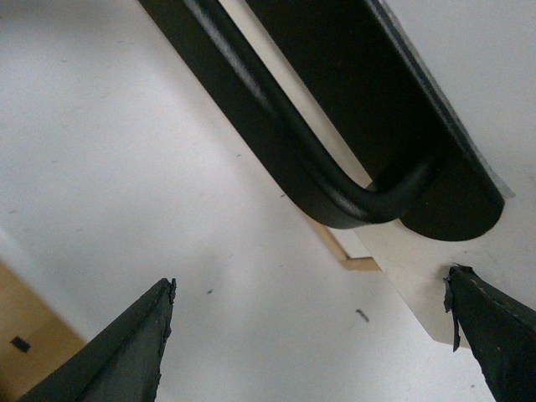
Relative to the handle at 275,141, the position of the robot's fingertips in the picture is lower.
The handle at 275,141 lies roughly 4.6 cm from the fingertips.
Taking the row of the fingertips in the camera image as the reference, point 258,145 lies above it.
